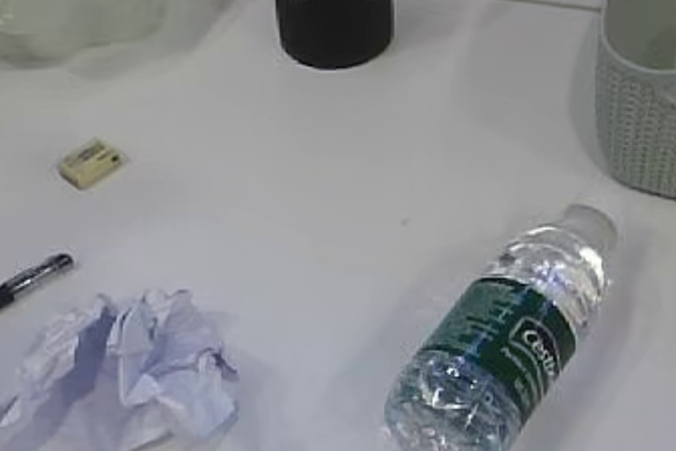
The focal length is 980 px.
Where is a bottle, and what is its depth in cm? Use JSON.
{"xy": [501, 345], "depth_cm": 44.0}
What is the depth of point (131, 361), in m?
0.437
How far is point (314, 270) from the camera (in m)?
0.556
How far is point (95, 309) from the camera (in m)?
0.484
